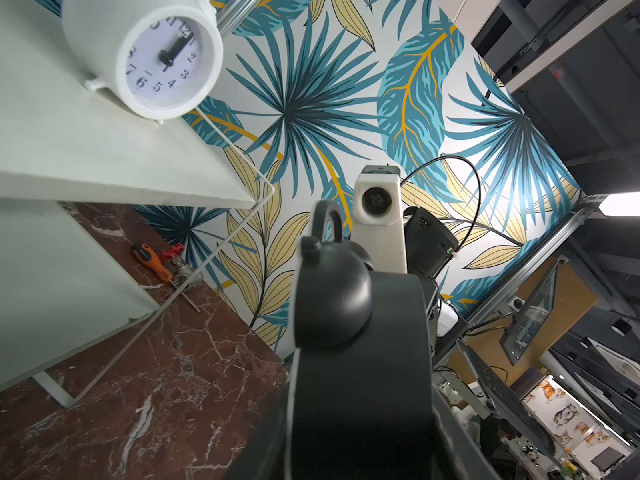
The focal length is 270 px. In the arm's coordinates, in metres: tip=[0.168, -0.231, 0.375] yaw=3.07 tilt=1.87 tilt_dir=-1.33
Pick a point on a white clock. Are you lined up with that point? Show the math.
White clock: at (148, 45)
Going straight down, the gripper lands: below the picture
Error right in the picture ≈ -0.225 m
Error up in the picture ≈ 0.098 m
Picture right, in the arm's axes = (cos(yaw), sin(yaw)) = (cos(3.07), sin(3.07)) = (-0.997, 0.072)
Picture up, in the arm's axes = (-sin(yaw), cos(yaw)) = (-0.072, -0.997)
Move = error right * picture right + error up * picture up = -0.225 * (-0.997, 0.072) + 0.098 * (-0.072, -0.997) = (0.217, -0.114) m
New position = tip + move = (0.168, -0.231) + (0.217, -0.114) = (0.385, -0.345) m
Distance to move = sqrt(0.217^2 + (-0.114)^2) = 0.245 m
Lined up (within 0.02 m)? 0.245 >= 0.02, so no
